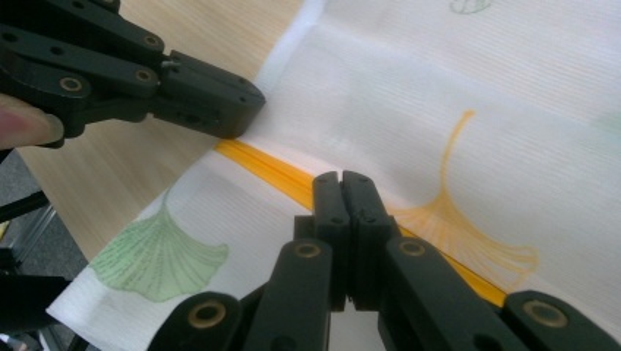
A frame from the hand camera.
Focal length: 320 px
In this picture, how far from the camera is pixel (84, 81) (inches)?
3.6 in
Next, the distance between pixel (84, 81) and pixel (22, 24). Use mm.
32 mm
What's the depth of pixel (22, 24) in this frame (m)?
0.100 m
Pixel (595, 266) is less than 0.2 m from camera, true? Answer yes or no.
yes
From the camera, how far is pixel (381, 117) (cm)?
12.6 cm
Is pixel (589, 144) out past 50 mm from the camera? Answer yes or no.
yes
